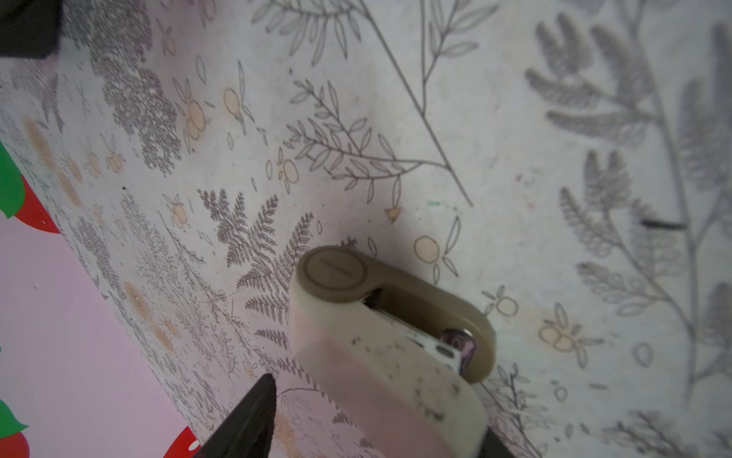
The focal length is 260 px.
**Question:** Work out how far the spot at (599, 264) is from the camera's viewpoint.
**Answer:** 6.1 cm

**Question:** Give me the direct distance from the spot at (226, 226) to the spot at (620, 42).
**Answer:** 14.3 cm

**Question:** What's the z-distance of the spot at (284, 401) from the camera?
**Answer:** 17.1 cm

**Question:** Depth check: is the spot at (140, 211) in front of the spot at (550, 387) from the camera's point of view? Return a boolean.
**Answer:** false

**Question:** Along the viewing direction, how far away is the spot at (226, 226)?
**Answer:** 12.9 cm

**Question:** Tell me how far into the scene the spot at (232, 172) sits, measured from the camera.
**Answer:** 11.2 cm

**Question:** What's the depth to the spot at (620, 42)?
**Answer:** 4.7 cm

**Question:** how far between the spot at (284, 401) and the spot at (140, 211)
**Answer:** 15.3 cm

